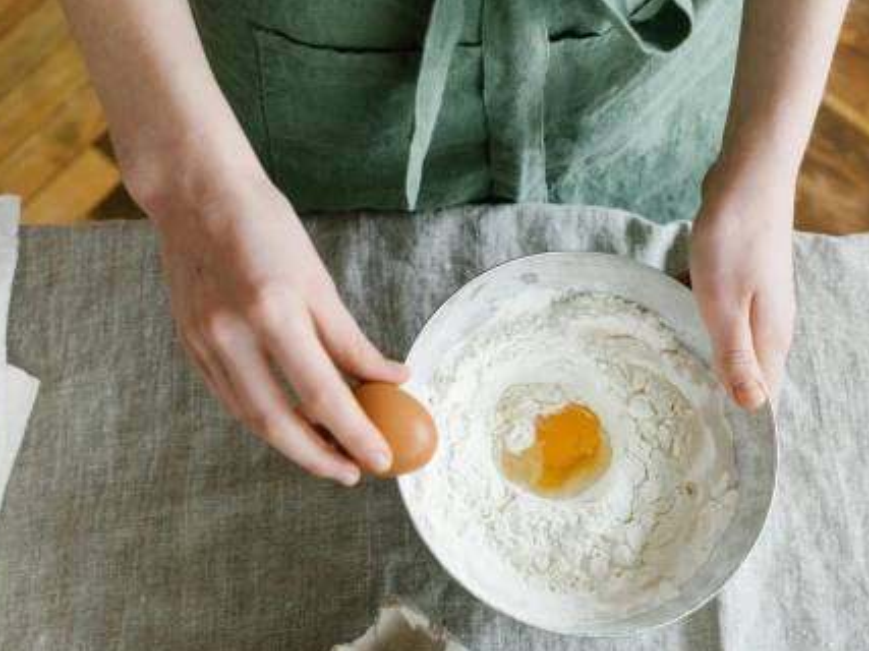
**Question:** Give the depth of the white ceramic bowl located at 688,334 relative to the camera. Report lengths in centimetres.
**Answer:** 85.1 centimetres

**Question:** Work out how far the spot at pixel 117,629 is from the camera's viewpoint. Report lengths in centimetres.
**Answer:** 86.0 centimetres

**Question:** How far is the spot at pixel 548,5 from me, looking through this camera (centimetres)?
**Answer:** 80.7 centimetres

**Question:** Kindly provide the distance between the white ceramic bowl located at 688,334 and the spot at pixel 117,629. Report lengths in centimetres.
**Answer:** 32.1 centimetres

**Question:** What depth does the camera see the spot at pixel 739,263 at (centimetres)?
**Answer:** 78.8 centimetres

